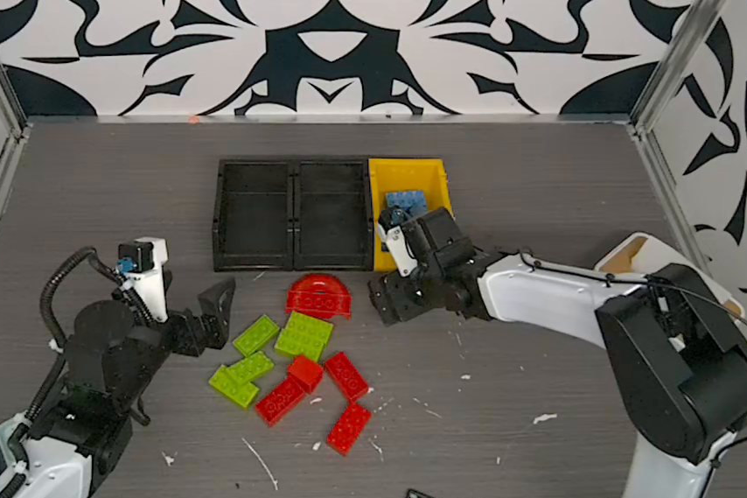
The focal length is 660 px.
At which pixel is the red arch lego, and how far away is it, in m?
(318, 297), 0.983 m
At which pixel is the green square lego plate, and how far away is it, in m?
(302, 336), 0.948 m
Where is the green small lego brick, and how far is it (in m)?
(264, 329), 0.969 m
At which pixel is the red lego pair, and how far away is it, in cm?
(303, 375), 90.4 cm
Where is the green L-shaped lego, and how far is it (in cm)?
(239, 381), 89.1 cm
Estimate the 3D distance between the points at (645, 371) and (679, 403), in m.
0.03
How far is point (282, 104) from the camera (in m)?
1.28
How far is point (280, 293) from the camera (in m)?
1.00
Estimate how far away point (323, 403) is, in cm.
90.3
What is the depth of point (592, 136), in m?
1.26
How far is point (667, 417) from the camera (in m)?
0.51
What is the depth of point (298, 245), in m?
1.00
